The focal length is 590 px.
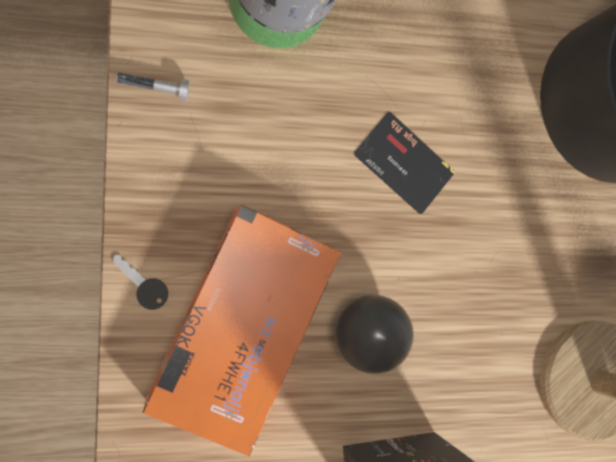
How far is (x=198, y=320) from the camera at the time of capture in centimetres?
46.7

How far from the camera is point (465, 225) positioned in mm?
563

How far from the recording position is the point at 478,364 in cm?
56.3

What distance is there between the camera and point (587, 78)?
51.3 cm

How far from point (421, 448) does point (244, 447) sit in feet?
0.505

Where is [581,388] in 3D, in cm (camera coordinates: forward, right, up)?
(57.0, 25.9, -14.9)

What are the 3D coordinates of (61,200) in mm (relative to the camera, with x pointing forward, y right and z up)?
(1090, -460, 57)

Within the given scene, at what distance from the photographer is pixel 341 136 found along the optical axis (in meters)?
0.539

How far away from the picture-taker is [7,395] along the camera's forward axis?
3.488 ft

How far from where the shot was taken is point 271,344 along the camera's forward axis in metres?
0.480

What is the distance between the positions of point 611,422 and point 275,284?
1.175ft

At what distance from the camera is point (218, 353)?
18.51 inches

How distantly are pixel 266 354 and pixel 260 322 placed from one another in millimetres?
26

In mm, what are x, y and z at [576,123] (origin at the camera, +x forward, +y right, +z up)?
(540, 240, 96)

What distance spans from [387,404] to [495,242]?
0.183 meters

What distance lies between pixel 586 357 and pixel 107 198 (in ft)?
1.523

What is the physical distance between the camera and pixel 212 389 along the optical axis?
46.9cm

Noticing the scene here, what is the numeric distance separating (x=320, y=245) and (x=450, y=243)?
142 millimetres
